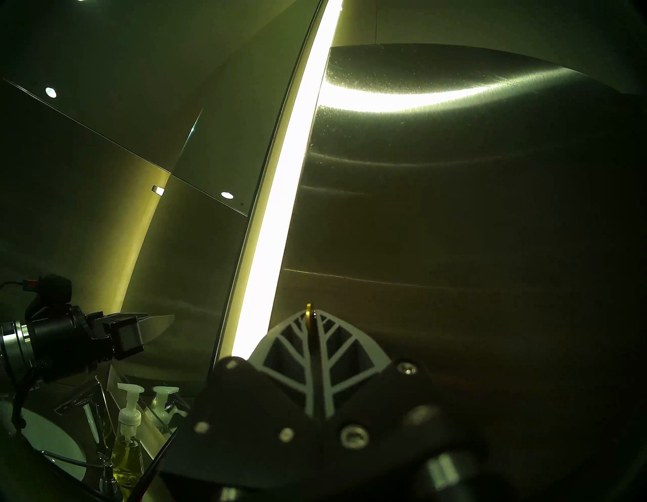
Question: In this image, which is closer: the spot at pixel 155,453 or the spot at pixel 228,401?
Answer: The spot at pixel 228,401.

Question: Which is the more distant of the spot at pixel 117,438 and the spot at pixel 173,162?
Answer: The spot at pixel 173,162.

Question: Distance of the spot at pixel 156,419 from the lens? Report lengths in inches.
Answer: 15.0 in.

Question: The spot at pixel 305,73 and the spot at pixel 281,175: which of them is farther from the lens?
Answer: The spot at pixel 305,73.

Question: For the log: distance between the spot at pixel 117,438 and the spot at pixel 228,401? Report lengths in inches.
Answer: 21.5 in.

Question: Estimate the true distance between the spot at pixel 281,175 and the spot at pixel 156,419. Report lengths in inches.
Answer: 19.7 in.

